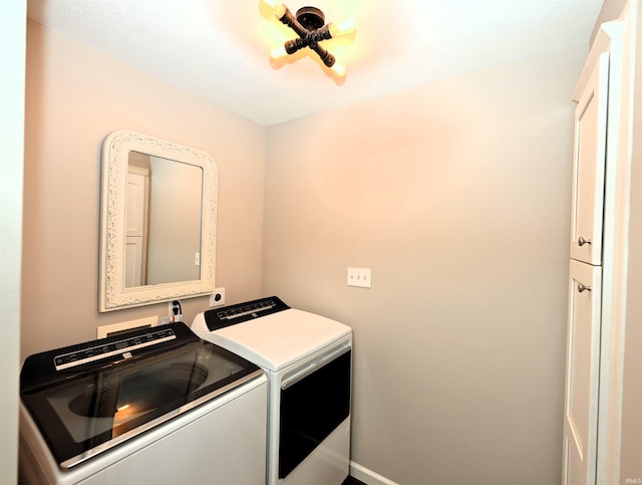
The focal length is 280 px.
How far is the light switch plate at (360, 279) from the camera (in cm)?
172.6
